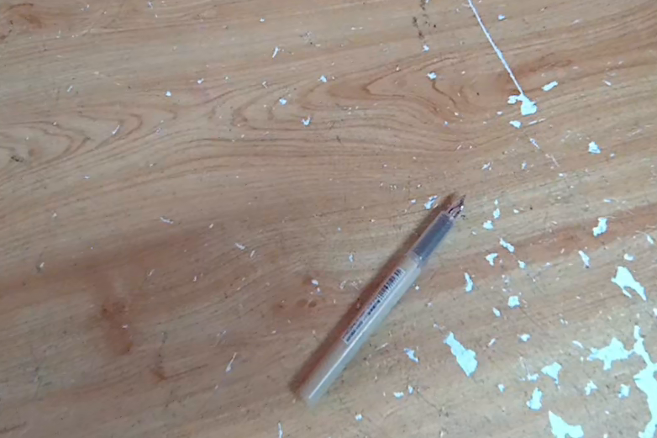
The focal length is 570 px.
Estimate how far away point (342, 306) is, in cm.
28.2
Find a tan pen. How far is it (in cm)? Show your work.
Position in the image: (395, 282)
Edge pixels: (301, 396), (461, 197)
Size in pixels = √((461 − 301)² + (396 − 197)²) = 255 px
Real size ≈ 12.3 cm
Distance from the camera = focal length × real size ÷ size in pixels = 570 × 12.3 ÷ 255 = 27.5 cm
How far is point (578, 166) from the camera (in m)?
0.323
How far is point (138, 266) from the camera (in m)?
0.282
